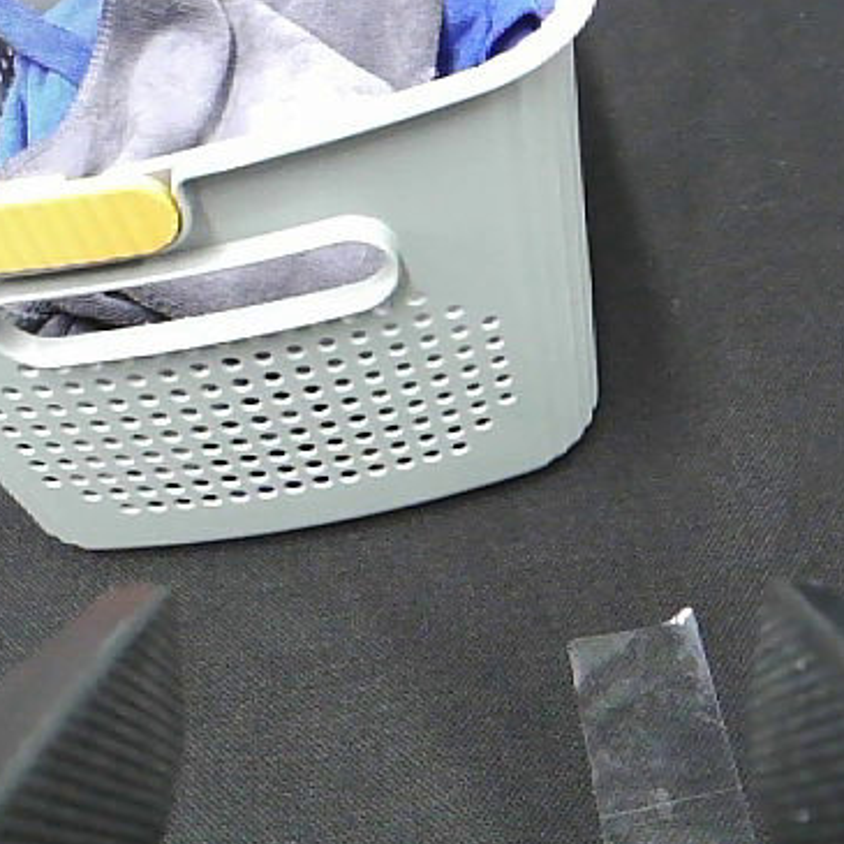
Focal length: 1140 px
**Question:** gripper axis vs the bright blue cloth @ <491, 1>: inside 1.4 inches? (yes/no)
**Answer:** No

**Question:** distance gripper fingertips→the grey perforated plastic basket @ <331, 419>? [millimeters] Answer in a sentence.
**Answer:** The separation between the fingertips and the grey perforated plastic basket @ <331, 419> measures 274 millimeters.

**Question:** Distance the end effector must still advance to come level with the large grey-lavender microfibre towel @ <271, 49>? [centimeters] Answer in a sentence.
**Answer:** The gripper's remaining advance to be level with the large grey-lavender microfibre towel @ <271, 49> is 40.6 centimeters.

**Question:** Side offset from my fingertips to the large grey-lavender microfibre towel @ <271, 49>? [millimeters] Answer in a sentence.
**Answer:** The lateral move that lines the hand up with the large grey-lavender microfibre towel @ <271, 49> is 76 millimeters to the left.

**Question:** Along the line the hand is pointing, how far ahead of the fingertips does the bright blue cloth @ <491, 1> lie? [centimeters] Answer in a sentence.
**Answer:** To be level with the bright blue cloth @ <491, 1>, the gripper must still advance 44.0 centimeters.

